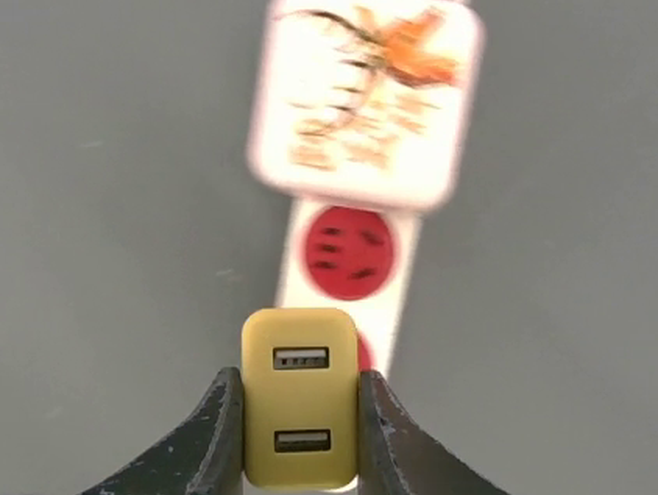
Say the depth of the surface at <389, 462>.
Roughly 8.8 cm from the viewpoint.
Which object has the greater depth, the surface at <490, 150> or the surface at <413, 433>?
The surface at <490, 150>, by depth.
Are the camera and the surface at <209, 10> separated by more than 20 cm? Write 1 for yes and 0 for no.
1
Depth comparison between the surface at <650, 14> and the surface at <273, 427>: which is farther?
The surface at <650, 14> is the farther one.
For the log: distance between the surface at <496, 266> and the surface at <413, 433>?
I get 16.2 cm.
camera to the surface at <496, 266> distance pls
Its depth is about 25.2 cm.
